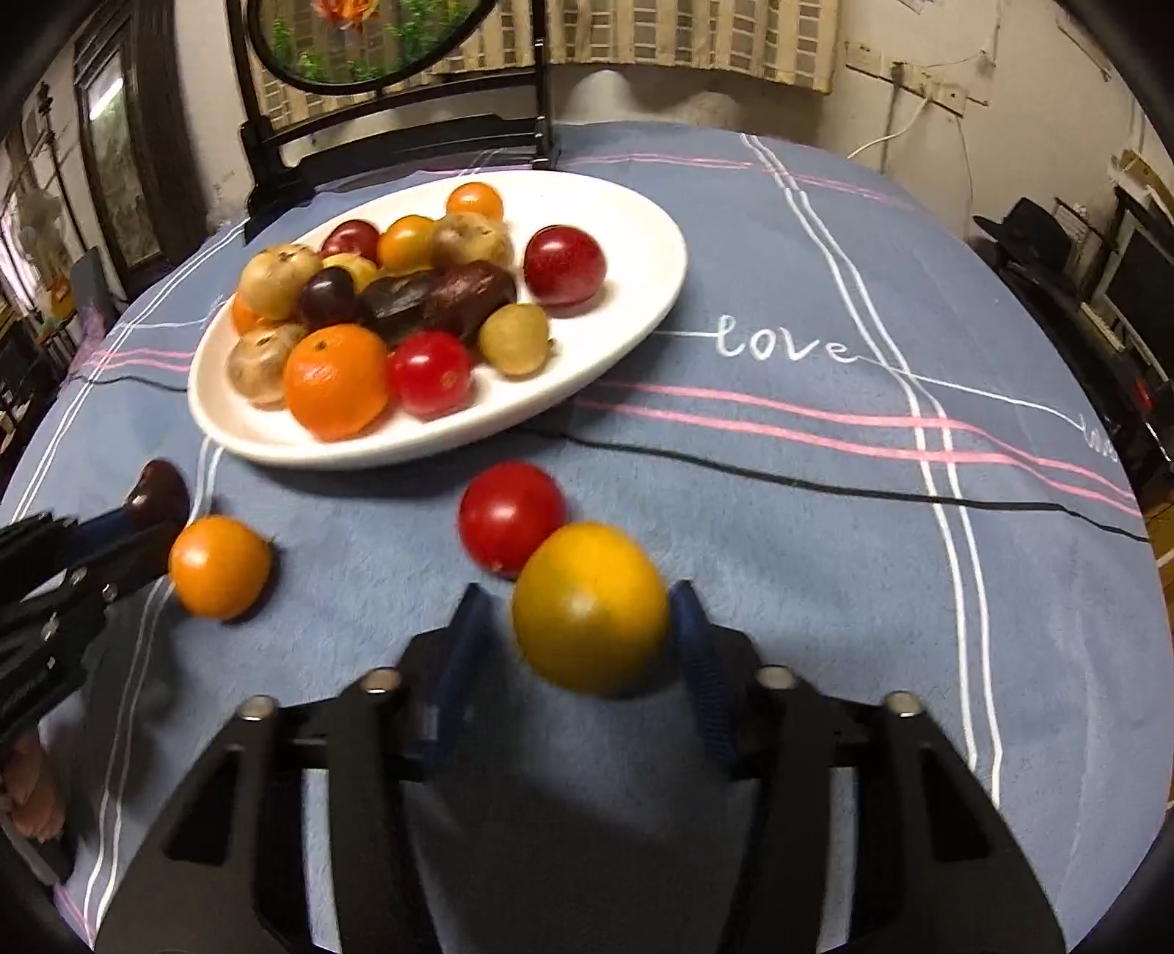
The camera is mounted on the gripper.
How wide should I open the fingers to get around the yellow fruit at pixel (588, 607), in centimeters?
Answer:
Just about 3.6cm.
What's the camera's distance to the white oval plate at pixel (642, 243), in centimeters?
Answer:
Maybe 20.1cm.
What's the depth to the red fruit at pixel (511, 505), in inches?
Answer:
Roughly 4.6in from the viewpoint.
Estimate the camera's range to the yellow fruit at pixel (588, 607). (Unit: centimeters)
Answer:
9.1cm from the camera.
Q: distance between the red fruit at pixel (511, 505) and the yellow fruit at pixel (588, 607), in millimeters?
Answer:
Roughly 37mm.
